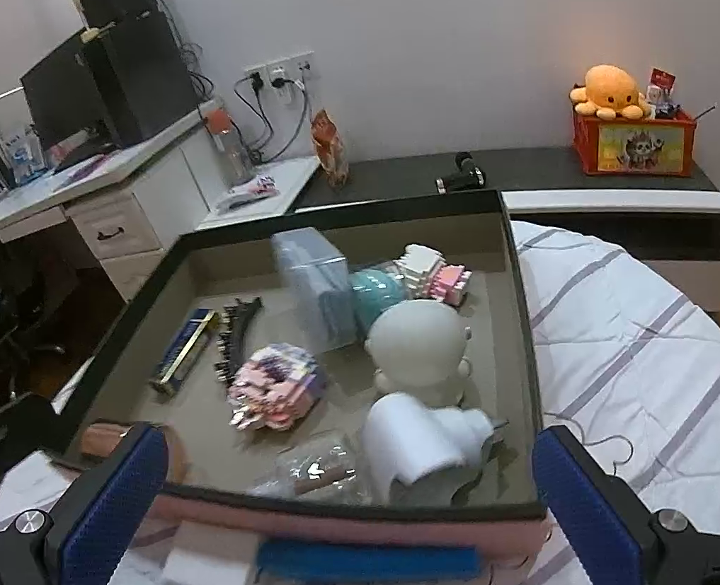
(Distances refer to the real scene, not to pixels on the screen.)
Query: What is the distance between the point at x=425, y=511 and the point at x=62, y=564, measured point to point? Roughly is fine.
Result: approx. 0.12 metres
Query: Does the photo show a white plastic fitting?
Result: yep
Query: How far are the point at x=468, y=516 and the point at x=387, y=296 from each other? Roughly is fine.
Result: approx. 0.14 metres
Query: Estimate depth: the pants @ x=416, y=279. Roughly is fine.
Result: I don't see any pants in this image.
